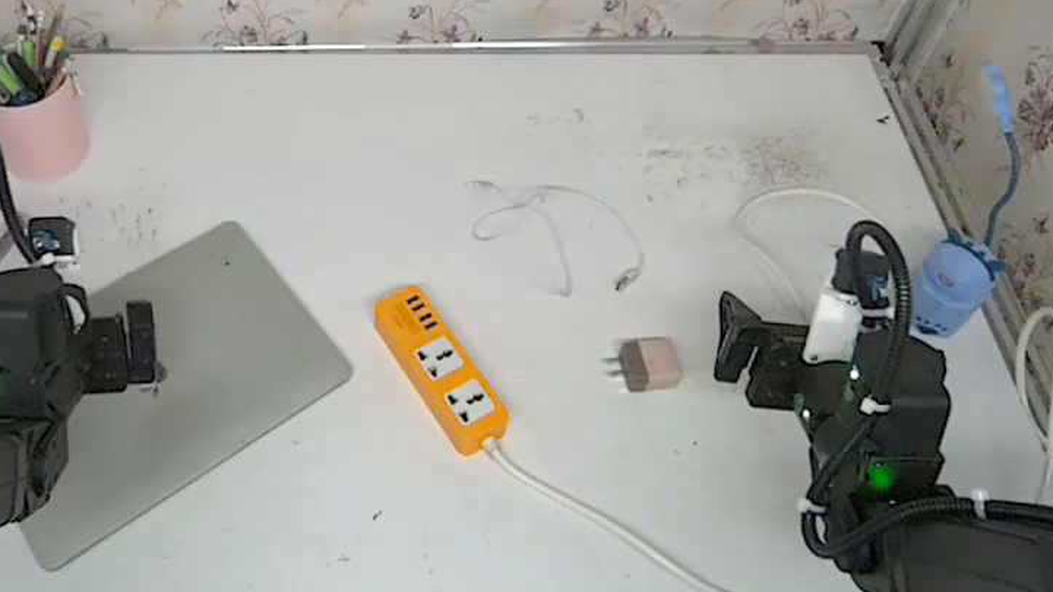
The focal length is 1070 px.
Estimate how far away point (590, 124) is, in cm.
115.5
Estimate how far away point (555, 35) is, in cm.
125.1
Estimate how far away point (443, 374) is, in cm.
92.8
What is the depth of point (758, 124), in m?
1.152
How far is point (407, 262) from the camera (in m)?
1.034
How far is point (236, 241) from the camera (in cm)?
105.0
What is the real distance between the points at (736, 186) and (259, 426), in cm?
54.9
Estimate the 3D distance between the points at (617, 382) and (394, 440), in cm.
20.7
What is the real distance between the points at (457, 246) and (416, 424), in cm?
19.3
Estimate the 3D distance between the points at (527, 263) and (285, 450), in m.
0.296
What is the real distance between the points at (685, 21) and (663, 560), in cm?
64.7
